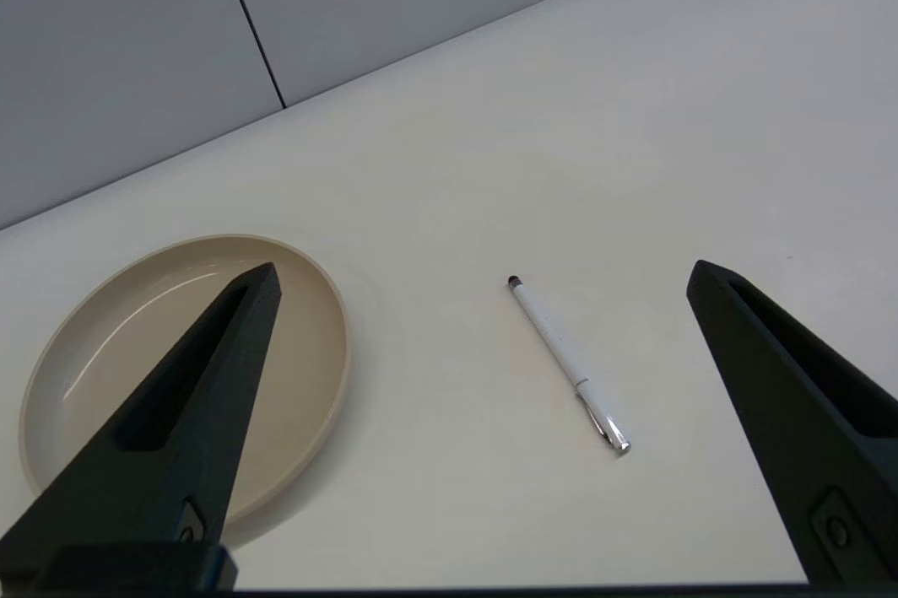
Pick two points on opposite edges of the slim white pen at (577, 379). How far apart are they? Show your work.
Real span ≈ 14.3 cm
Edge pixels: (512, 275), (624, 453)
Span in pixels = √((624 − 512)² + (453 − 275)²) = 210 px
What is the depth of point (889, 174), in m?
0.42
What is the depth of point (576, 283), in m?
0.39
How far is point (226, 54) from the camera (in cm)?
46.5
